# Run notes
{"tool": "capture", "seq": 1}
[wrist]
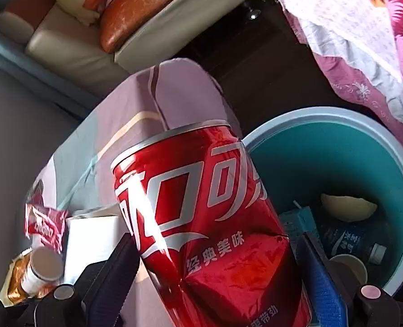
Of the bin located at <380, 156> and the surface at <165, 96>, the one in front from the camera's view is the bin located at <380, 156>.
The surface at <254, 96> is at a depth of 99.0 cm.
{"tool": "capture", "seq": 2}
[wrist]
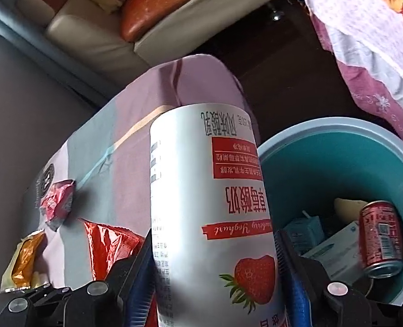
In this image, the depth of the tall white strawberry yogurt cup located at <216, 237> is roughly 8.6 cm.
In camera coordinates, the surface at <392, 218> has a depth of 29.6 cm.
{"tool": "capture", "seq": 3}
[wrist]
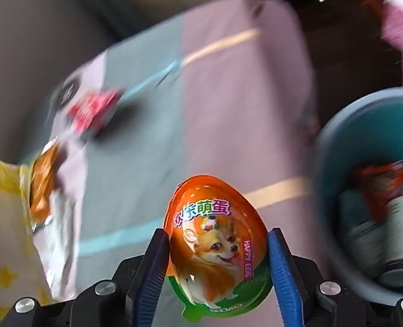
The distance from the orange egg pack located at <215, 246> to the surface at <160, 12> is 114.3 cm.
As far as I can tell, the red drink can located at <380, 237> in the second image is 28.4 cm from the camera.
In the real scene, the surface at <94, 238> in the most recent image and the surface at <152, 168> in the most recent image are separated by 10.3 cm, point to point.
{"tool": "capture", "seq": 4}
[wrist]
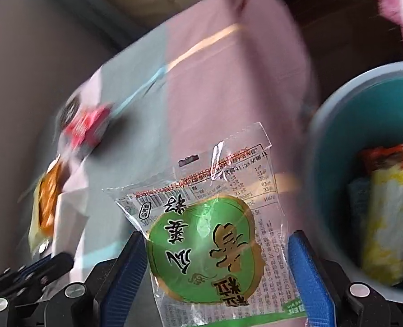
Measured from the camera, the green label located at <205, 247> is 10.9 cm away.
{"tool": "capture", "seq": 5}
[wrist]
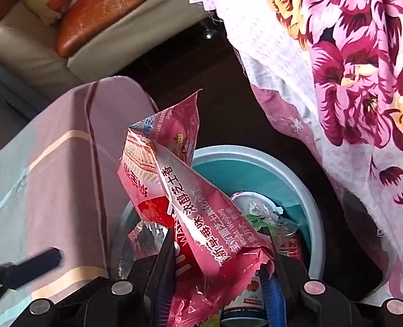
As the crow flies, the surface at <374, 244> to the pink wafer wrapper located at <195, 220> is 37.5 cm.
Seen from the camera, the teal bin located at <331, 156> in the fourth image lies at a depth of 27.6 cm.
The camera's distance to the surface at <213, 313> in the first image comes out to 8.3 cm.
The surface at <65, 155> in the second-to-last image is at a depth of 44.3 cm.
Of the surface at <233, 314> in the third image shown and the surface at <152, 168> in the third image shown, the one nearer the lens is the surface at <233, 314> in the third image shown.
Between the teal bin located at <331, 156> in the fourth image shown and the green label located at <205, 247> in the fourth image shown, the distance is 22.1 cm.
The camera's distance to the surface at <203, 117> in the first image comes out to 50.9 cm.
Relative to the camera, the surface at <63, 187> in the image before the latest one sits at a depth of 39.7 cm.
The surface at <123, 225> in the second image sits 32.5 cm from the camera.
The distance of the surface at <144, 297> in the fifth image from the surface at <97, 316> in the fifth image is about 1.7 cm.
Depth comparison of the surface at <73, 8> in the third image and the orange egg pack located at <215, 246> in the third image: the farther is the surface at <73, 8> in the third image.
